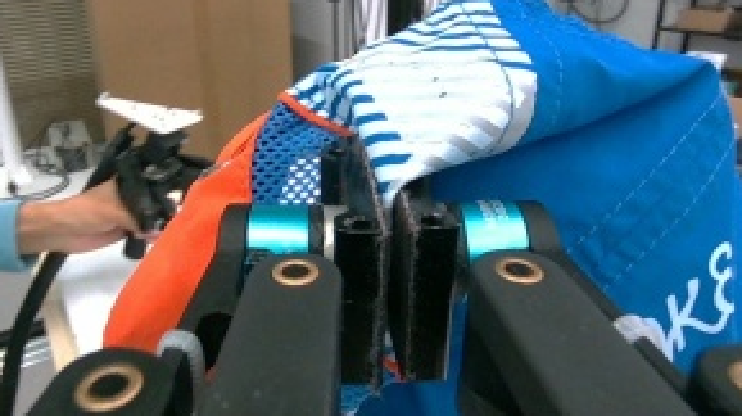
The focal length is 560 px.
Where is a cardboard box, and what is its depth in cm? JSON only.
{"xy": [186, 47], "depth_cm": 207.2}
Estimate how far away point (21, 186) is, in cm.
216.8
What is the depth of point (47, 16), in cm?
264.1
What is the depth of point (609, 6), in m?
3.31
